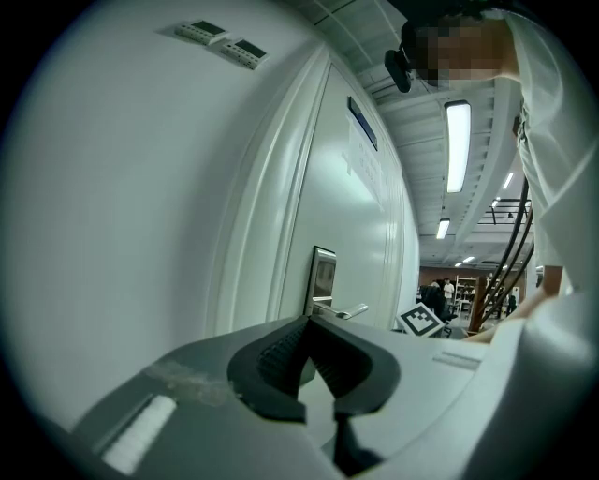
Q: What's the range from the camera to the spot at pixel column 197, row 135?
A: Approx. 12.4 centimetres.
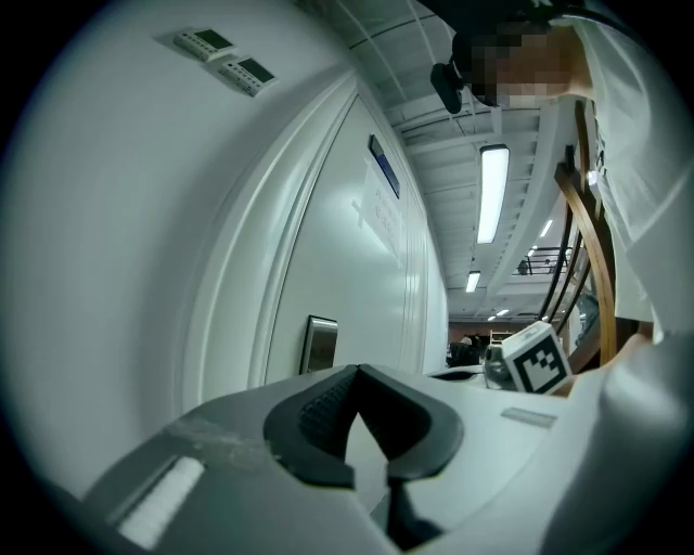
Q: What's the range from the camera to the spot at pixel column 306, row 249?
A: Approx. 26.3 centimetres.
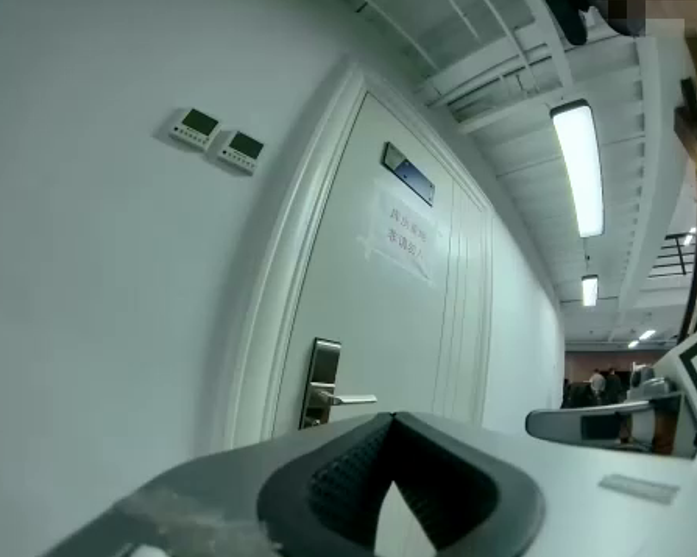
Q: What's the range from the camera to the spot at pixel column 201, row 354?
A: Approx. 39.4 centimetres.
